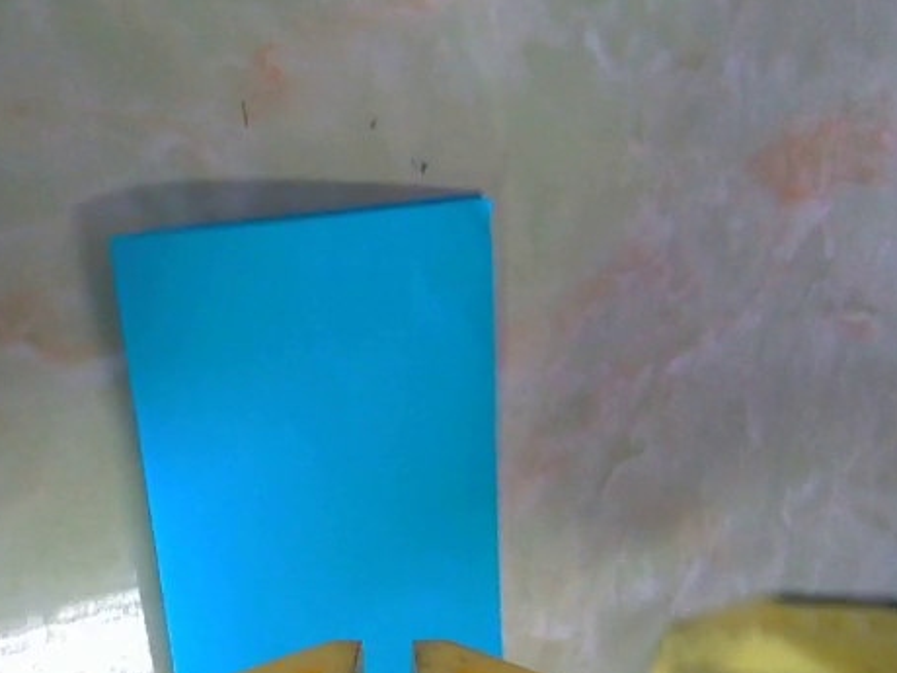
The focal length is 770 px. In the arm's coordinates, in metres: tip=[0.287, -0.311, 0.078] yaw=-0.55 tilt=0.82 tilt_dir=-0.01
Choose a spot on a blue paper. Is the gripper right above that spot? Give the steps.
Blue paper: at (311, 356)
Where the gripper would land: (157, 514)
Gap right in the picture ≈ 0.034 m
Gap up in the picture ≈ 0.028 m
Picture right, in the arm's axes = (cos(yaw), sin(yaw)) = (cos(-0.55), sin(-0.55)) = (0.853, -0.523)
Picture up, in the arm's axes = (-sin(yaw), cos(yaw)) = (0.523, 0.853)
Move = gap right × picture right + gap up × picture up = 0.034 × (0.853, -0.523) + 0.028 × (0.523, 0.853) = (0.044, 0.006) m
New position = tip + move = (0.287, -0.311) + (0.044, 0.006) = (0.331, -0.305) m
Length of the move = √(0.044² + 0.006²) = 0.044 m
Lined up (within 0.02 m)? 0.044 ≥ 0.02, so no
